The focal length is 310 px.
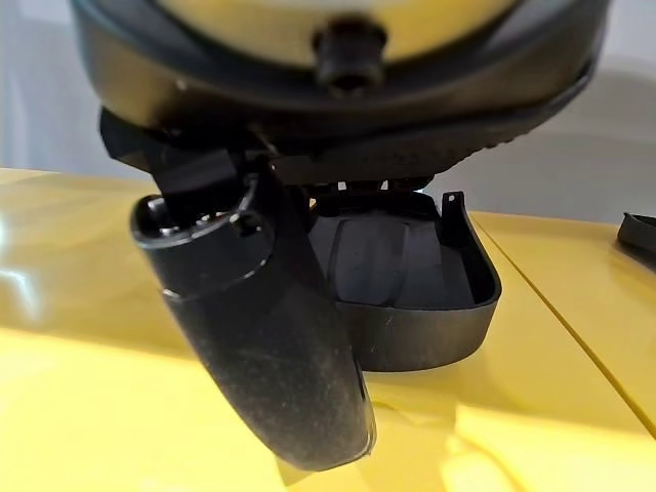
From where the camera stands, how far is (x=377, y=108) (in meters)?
0.053

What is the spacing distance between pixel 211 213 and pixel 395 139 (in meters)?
0.039

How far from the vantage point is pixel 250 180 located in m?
0.060

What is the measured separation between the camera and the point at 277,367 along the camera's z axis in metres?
0.071

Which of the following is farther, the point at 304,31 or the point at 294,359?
the point at 294,359

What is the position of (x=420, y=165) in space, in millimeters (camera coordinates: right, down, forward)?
(21, -20, 69)

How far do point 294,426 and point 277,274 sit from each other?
1.59 inches

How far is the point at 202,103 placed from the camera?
0.052 m

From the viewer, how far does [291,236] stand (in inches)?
2.65

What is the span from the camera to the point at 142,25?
0.146 ft

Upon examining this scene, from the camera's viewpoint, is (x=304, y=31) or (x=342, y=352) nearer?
(x=304, y=31)

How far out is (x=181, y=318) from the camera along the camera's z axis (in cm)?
6.4

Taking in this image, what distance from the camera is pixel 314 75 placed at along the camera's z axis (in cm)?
4.9

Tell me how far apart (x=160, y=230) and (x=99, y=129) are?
0.99 inches

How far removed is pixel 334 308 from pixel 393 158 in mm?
38

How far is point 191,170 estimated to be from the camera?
0.058m

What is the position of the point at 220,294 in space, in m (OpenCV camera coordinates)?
(-0.021, 0.008, 0.062)

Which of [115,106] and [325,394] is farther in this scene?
[325,394]

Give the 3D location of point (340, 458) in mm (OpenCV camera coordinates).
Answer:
(4, 55, 85)
